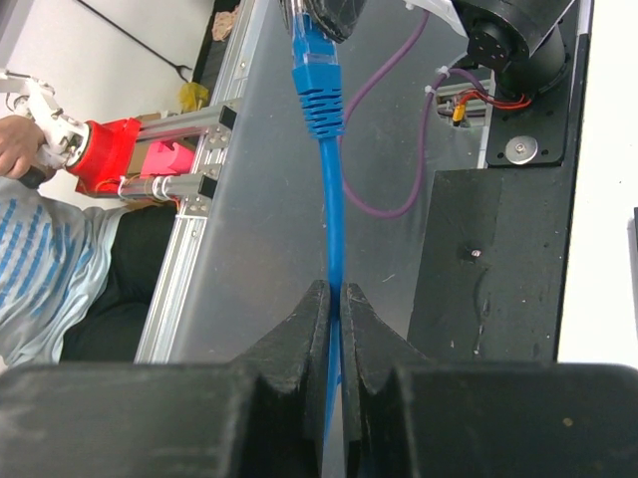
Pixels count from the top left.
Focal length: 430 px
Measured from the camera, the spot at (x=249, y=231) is 62.2cm away.
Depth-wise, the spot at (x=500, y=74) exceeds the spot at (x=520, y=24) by 9.4cm.
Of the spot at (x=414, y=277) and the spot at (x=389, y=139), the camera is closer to the spot at (x=414, y=277).
